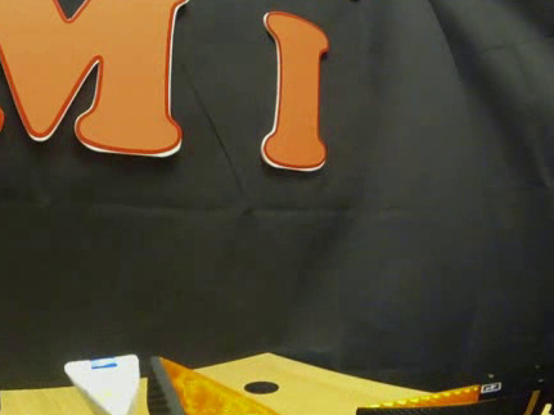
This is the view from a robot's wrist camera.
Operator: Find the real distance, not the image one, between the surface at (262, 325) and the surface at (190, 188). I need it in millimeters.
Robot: The distance is about 363 mm.
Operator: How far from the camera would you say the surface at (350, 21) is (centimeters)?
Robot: Around 88.4 cm.
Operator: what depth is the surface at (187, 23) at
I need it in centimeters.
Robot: Roughly 57.5 cm from the viewpoint.
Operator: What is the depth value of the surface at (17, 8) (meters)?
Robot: Somewhere near 0.385 m.
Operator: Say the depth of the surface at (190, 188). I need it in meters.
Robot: 0.610 m.
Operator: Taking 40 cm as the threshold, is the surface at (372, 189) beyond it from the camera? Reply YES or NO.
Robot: YES
